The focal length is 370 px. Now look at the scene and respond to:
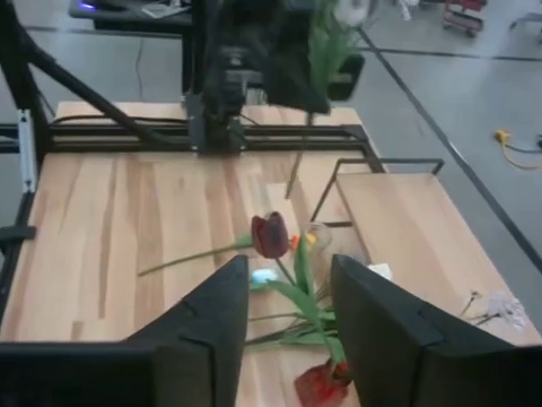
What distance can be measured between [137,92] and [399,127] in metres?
1.773

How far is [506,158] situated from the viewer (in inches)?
100.45

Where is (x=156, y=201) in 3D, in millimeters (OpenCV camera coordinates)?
(-225, -3, 707)

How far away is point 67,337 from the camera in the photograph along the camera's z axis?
0.514 m

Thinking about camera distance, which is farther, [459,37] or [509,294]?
[459,37]

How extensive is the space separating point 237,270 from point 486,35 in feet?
16.032

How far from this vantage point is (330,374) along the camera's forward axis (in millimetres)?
466

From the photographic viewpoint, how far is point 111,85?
91.13 inches

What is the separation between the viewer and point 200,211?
71.1 centimetres

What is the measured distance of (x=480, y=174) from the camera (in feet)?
7.829

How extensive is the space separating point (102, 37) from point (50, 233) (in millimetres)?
2577

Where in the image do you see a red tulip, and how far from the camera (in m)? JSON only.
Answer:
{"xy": [271, 235], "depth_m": 0.362}

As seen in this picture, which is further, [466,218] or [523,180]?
[523,180]

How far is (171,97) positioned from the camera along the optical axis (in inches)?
91.90

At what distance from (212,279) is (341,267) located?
34 millimetres

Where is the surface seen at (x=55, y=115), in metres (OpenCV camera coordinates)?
(-0.486, -0.197, 0.802)

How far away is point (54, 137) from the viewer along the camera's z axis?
755 millimetres

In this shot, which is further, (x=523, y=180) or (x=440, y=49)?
(x=440, y=49)
